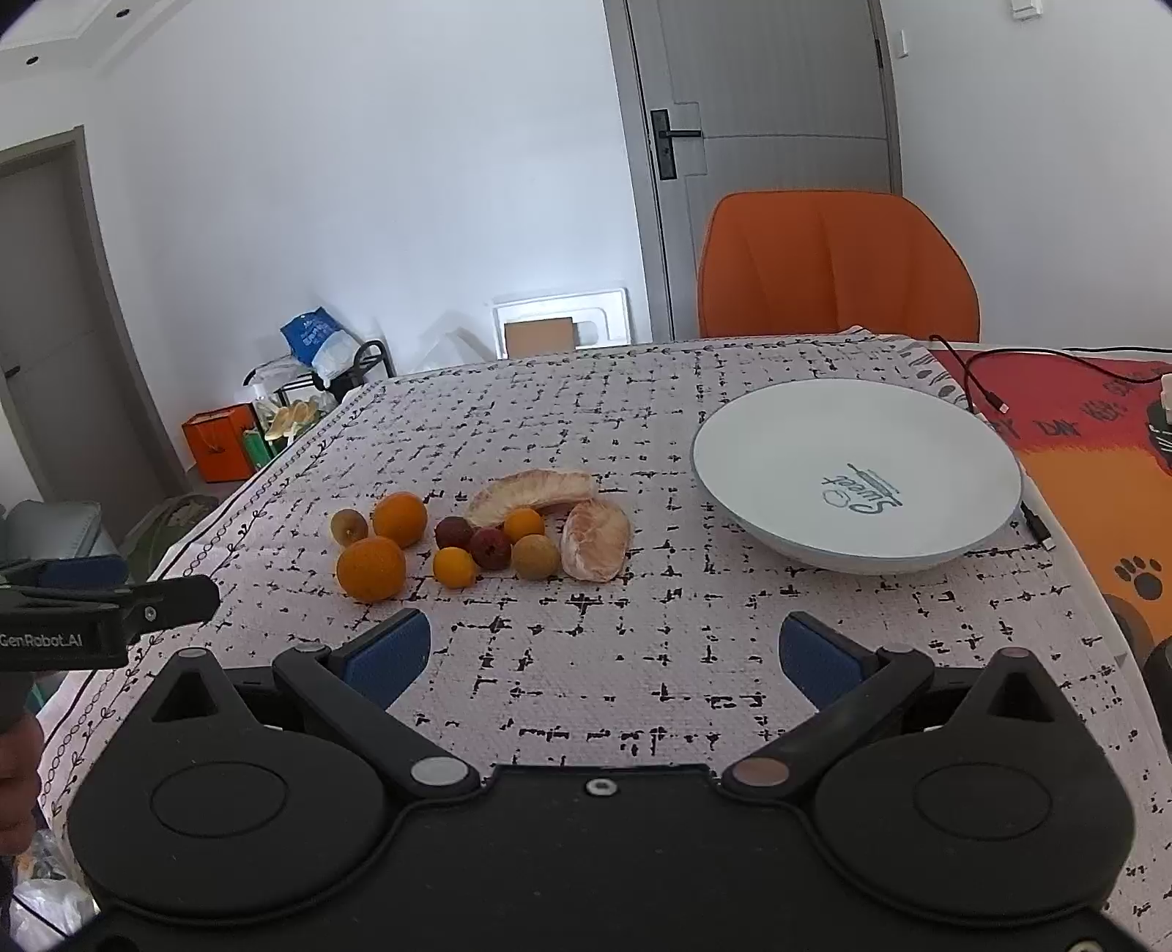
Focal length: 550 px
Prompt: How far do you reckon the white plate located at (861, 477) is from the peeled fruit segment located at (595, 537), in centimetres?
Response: Approximately 17.5 centimetres

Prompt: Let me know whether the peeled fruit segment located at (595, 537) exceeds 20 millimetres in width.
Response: Yes

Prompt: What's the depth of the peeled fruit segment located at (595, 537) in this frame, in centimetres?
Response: Approximately 30.4 centimetres

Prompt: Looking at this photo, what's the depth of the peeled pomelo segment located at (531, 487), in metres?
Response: Approximately 0.350 metres

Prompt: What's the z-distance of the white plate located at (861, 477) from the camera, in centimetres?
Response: Approximately 32.5 centimetres

